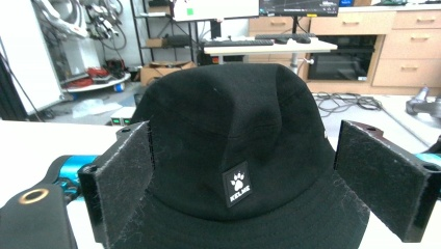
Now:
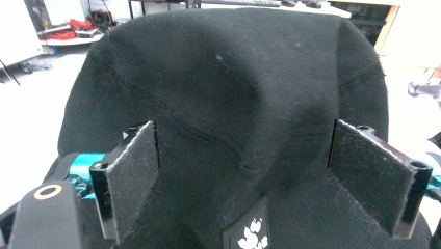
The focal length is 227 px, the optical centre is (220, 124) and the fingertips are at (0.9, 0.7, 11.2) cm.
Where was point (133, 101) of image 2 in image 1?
[168, 118]
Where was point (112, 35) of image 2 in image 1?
[159, 82]
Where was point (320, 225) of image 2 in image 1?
[286, 185]
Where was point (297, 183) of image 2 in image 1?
[267, 157]
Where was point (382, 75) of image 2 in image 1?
[308, 92]
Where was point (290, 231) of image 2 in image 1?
[265, 186]
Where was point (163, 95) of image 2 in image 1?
[186, 113]
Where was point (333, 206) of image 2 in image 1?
[293, 173]
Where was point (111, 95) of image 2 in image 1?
[156, 115]
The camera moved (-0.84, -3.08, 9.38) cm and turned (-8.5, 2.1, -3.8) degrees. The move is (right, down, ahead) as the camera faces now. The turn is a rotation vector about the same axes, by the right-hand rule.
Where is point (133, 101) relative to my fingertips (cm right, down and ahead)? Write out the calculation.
Match in image 1: (168, 118)
Lens distortion: small
With the camera's turn undone = (168, 118) rotated by (8.5, -2.1, 3.8) degrees = (160, 80)
Disparity in x = 160 - 133 = 27 px
Pixels from centre = 160 - 220 = -60 px
Depth = (focal length * move right - pixels from centre * move ahead) / disparity = (227 * (-0.84) - (-60) * 9.38) / 27 = (-190.68 - (-562.8)) / 27 = 372.12 / 27 = 13.8 cm
Right of the camera = (x - centre x) * depth / focal length = (133 - 220) * 13.8 / 227 = -5.3 cm
Down from the camera = (y - centre y) * depth / focal length = (101 - 124) * 13.8 / 227 = -1.4 cm
From the fingertips = (right, down, depth) - fingertips = (-5.3, -1.4, 13.8) - (0.9, 0.7, 11.2) = (-6.2, -2.1, 2.6) cm
Would the fingertips close on that exact spot? no
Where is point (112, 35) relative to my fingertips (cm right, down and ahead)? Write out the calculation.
Match in image 1: (159, 82)
Lens distortion: small
With the camera's turn undone = (159, 82) rotated by (8.5, -2.1, 3.8) degrees = (151, 41)
Disparity in x = 151 - 112 = 39 px
Pixels from centre = 151 - 220 = -69 px
Depth = (focal length * move right - pixels from centre * move ahead) / disparity = (227 * (-0.84) - (-69) * 9.38) / 39 = (-190.68 - (-647.22)) / 39 = 456.54 / 39 = 11.7 cm
Right of the camera = (x - centre x) * depth / focal length = (112 - 220) * 11.7 / 227 = -5.6 cm
Down from the camera = (y - centre y) * depth / focal length = (35 - 124) * 11.7 / 227 = -4.6 cm
From the fingertips = (right, down, depth) - fingertips = (-5.6, -4.6, 11.7) - (0.9, 0.7, 11.2) = (-6.5, -5.3, 0.5) cm
Would the fingertips close on that exact spot? no
